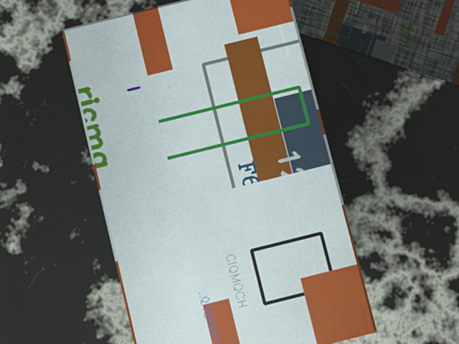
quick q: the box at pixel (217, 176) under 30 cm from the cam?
Yes.
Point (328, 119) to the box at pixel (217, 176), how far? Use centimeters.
16.2
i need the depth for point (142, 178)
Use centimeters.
17.2
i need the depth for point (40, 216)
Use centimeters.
32.0
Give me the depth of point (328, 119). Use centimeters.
32.2
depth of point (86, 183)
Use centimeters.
32.1
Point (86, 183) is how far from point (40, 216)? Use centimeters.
2.8
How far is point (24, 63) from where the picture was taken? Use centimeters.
32.6
